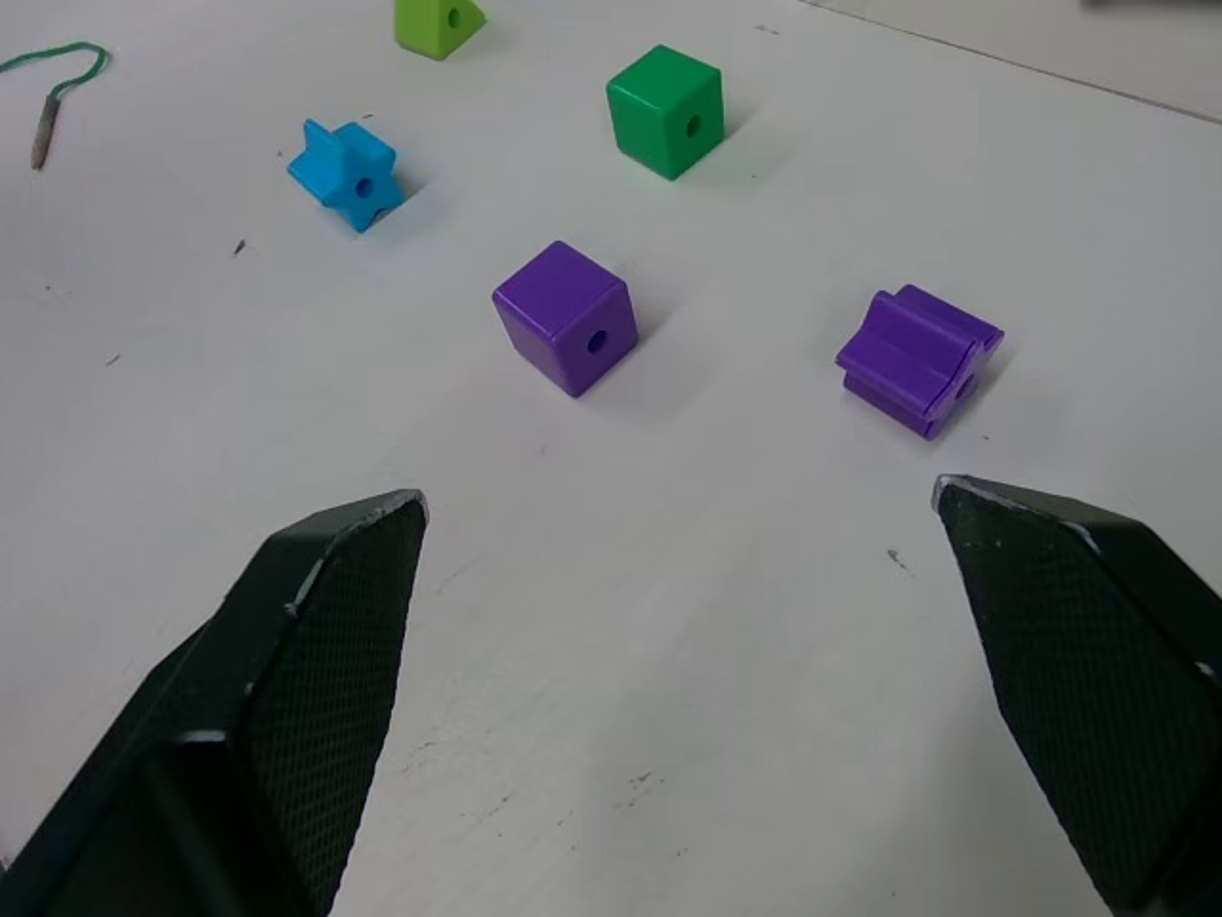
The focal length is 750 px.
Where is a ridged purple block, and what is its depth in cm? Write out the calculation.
Pixel: (921, 356)
Endpoints: (863, 321), (971, 389)
Span in pixels = √((971 − 863)² + (389 − 321)²) = 128 px
True span ≈ 3.2 cm
Distance = focal length × true span ÷ span in pixels = 750 × 3.2 ÷ 128 = 18.8 cm
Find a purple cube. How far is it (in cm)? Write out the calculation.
Pixel: (564, 316)
Endpoints: (523, 266), (614, 363)
Span in pixels = √((614 − 523)² + (363 − 266)²) = 133 px
True span ≈ 3.8 cm
Distance = focal length × true span ÷ span in pixels = 750 × 3.8 ÷ 133 = 21.4 cm
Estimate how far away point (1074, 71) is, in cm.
24.6
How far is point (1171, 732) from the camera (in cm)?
6.2
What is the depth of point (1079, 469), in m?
0.178
